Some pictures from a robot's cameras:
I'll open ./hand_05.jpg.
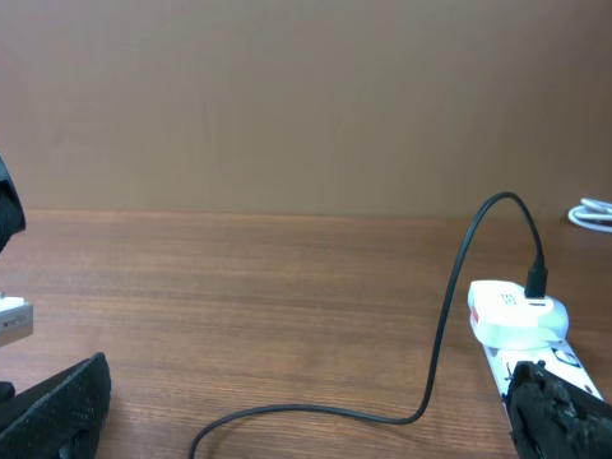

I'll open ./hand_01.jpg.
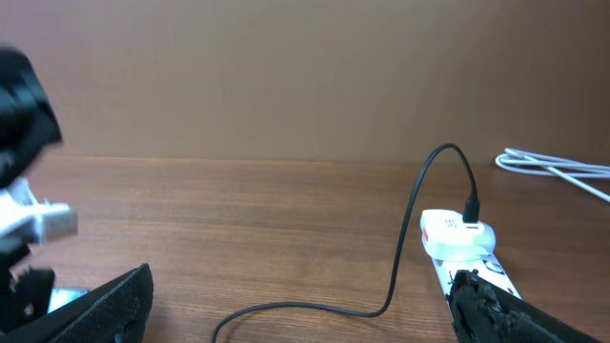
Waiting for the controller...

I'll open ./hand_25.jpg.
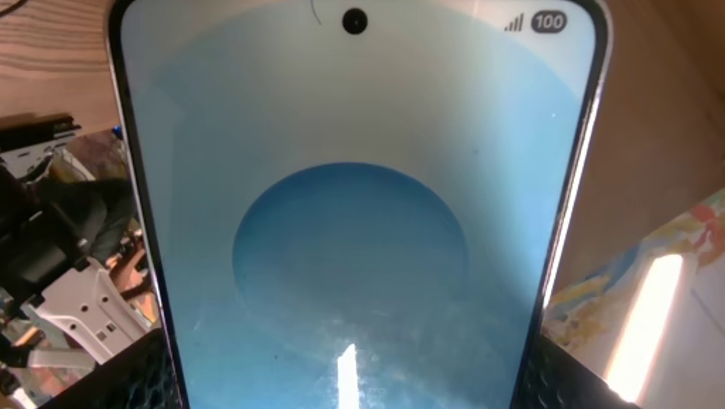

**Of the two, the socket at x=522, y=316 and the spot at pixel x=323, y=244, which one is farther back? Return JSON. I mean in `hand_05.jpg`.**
{"estimate": "spot at pixel x=323, y=244"}

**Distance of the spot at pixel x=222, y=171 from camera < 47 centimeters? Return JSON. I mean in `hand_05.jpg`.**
{"estimate": false}

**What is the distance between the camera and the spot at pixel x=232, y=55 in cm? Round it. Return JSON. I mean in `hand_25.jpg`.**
{"estimate_cm": 7}

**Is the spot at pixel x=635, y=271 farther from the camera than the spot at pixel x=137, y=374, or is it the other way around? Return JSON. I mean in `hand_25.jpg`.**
{"estimate": "spot at pixel x=635, y=271"}

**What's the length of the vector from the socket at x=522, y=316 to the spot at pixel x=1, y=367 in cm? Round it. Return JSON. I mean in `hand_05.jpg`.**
{"estimate_cm": 44}

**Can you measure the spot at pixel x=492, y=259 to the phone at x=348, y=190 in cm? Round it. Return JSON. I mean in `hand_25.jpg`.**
{"estimate_cm": 3}

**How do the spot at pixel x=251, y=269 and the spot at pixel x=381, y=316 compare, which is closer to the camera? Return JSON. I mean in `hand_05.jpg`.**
{"estimate": "spot at pixel x=381, y=316"}

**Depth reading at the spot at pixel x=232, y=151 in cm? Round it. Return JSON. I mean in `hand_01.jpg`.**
{"estimate_cm": 66}

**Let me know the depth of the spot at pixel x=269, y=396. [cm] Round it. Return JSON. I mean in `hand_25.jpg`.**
{"estimate_cm": 9}

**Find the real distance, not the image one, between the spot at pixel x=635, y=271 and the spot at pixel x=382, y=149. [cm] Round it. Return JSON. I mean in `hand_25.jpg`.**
{"estimate_cm": 343}

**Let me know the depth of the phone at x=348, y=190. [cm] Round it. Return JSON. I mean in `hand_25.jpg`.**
{"estimate_cm": 8}

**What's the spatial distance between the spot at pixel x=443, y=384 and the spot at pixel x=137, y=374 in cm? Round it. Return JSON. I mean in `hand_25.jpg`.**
{"estimate_cm": 6}

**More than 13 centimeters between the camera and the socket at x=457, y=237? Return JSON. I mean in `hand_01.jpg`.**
{"estimate": true}

